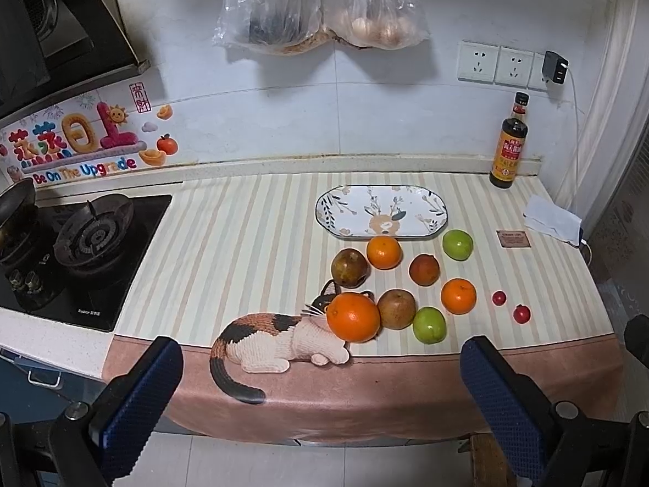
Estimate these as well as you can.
> If the sauce bottle at x=511, y=140 swapped spots with whatever lies at the centre of the frame, would the sauce bottle at x=511, y=140 head left or right?
Left
> If an outpainting tool extended the scene outward past the big orange at x=353, y=316, away from the gas stove at x=72, y=264, which border would grow, left or right?
Right
> For someone facing the camera, would it be right to tell them the sauce bottle at x=511, y=140 is on their left compared to the gas stove at x=72, y=264?
Yes
> After rotating the image 180 degrees, would the sauce bottle at x=511, y=140 be shown lower than the big orange at x=353, y=316?
Yes
